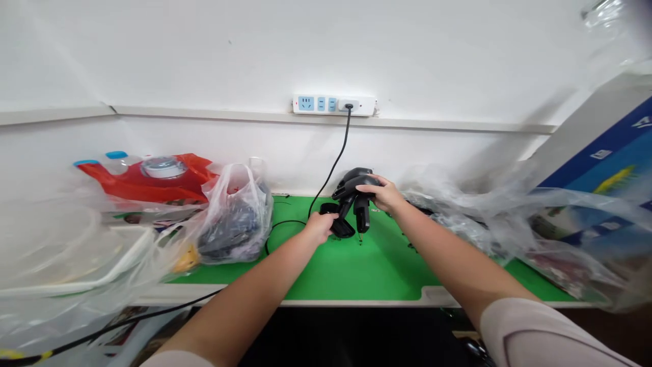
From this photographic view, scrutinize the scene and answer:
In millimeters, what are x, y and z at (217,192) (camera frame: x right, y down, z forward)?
(-227, 24, 324)

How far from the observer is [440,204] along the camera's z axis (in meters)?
0.49

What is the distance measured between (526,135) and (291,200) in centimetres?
73.4

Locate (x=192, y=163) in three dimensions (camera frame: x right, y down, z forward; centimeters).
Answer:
(-31.9, -6.3, 37.2)

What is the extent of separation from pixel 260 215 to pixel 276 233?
0.09m

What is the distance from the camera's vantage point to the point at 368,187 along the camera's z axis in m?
0.38

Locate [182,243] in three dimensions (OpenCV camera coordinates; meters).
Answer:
(-0.261, 0.142, 0.285)

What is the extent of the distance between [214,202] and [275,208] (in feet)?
0.70

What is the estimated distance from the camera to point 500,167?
0.48m

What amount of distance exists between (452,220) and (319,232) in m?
0.36

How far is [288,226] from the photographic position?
445 mm

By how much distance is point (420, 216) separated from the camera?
324mm

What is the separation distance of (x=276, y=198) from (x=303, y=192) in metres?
0.10

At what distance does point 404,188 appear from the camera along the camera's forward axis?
1.779 ft

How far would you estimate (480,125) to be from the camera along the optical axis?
42.9 centimetres

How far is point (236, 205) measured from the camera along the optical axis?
0.36 meters

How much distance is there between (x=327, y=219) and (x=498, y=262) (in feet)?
1.29

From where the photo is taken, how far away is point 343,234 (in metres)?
0.39
